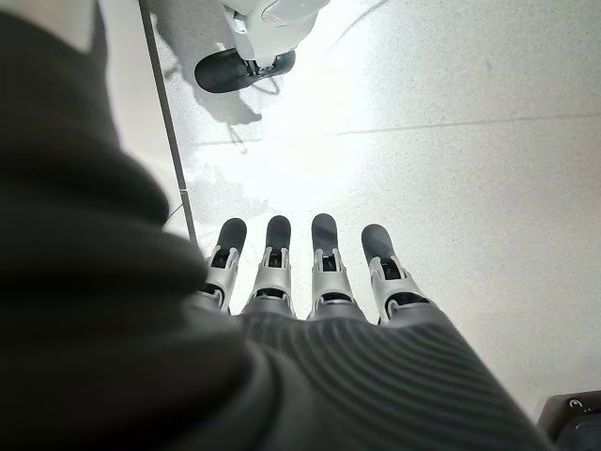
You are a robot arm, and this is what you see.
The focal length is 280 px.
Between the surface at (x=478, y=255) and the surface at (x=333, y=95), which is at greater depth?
When the surface at (x=478, y=255) and the surface at (x=333, y=95) are compared by camera distance, the farther is the surface at (x=478, y=255).

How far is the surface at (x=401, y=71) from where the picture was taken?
In this image, the depth of the surface at (x=401, y=71) is roughly 515 millimetres.

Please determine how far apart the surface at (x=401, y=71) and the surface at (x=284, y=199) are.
Between the surface at (x=401, y=71) and the surface at (x=284, y=199), the distance is 324 millimetres.

